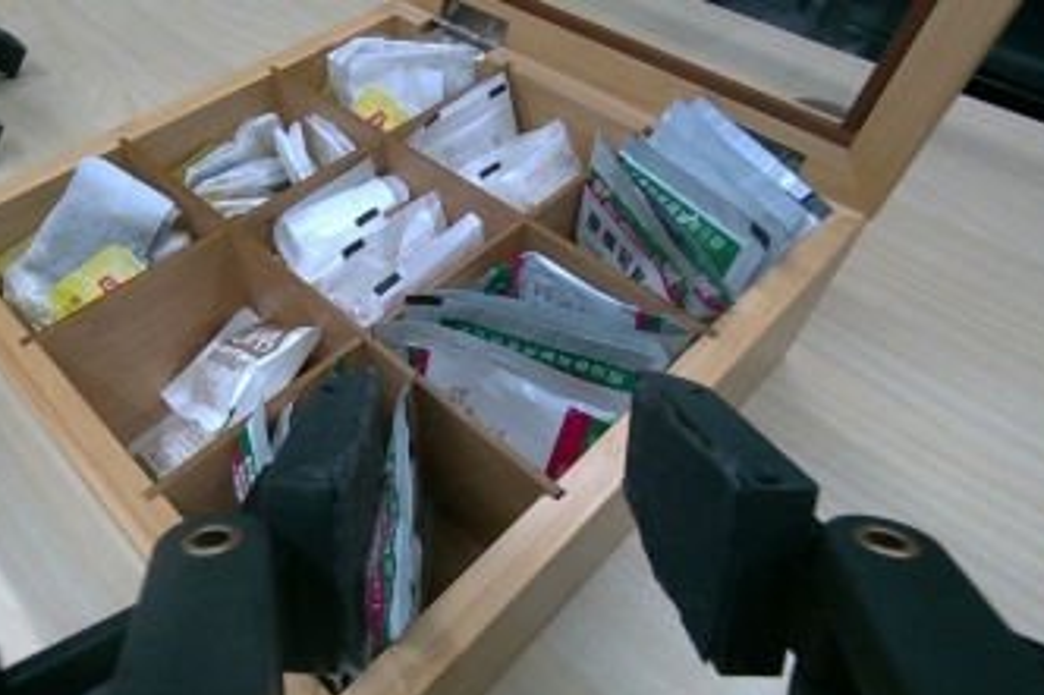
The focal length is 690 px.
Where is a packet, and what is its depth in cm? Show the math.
Location: (243, 366)
Edges: (193, 419), (280, 328)
Size in pixels = sqrt((280 - 193)^2 + (419 - 328)^2) = 126 px
Real size ≈ 4.1 cm
Depth = focal length * real size / size in pixels = 690 * 4.1 / 126 = 22.5 cm
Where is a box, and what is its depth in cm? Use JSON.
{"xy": [526, 533], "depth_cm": 15.9}
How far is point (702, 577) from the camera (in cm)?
7.8
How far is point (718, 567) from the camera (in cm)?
7.4
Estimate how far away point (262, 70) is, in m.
0.28
